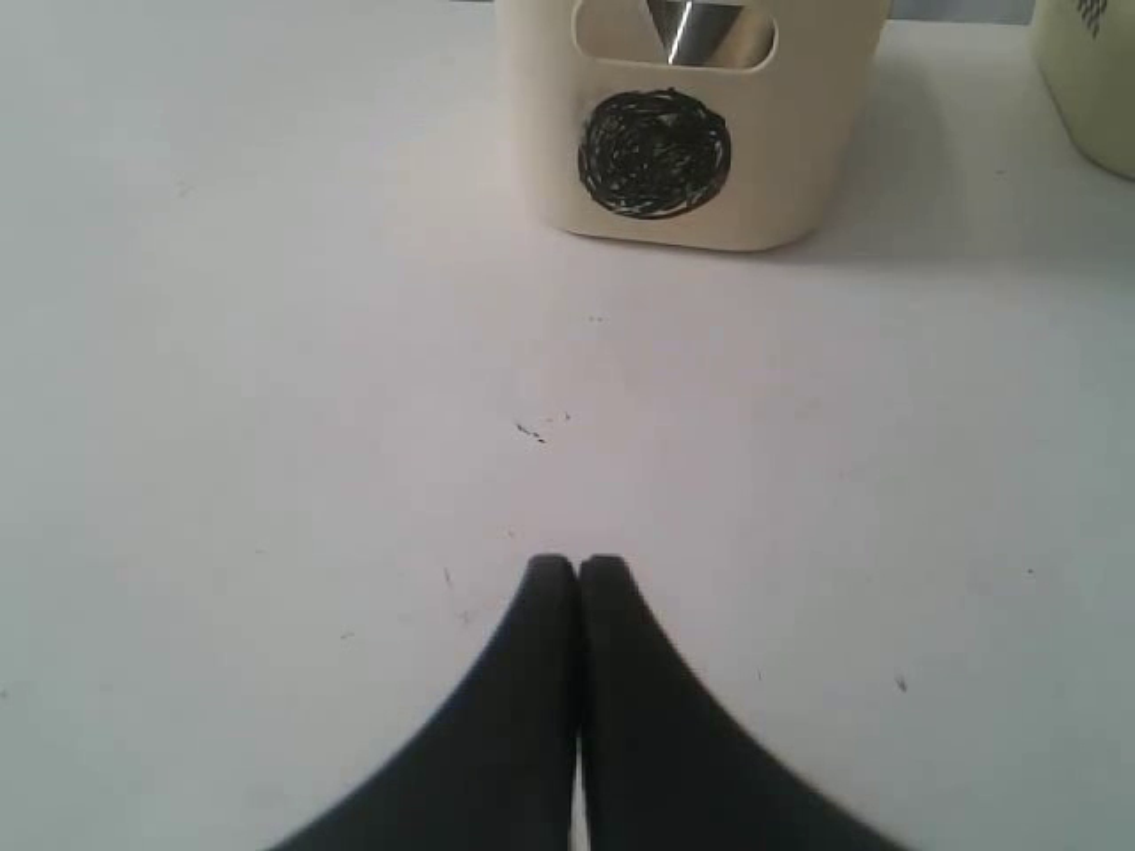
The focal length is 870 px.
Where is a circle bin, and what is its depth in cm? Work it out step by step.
Pixel: (692, 169)
Opposite edges: (511, 124), (852, 124)
Span in pixels = 852 - 511 = 341 px
True span ≈ 15.0 cm
Depth = focal length * true span / span in pixels = 870 * 15.0 / 341 = 38.3 cm
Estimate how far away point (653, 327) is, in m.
0.383
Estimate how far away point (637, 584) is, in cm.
28.1
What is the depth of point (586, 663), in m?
0.091
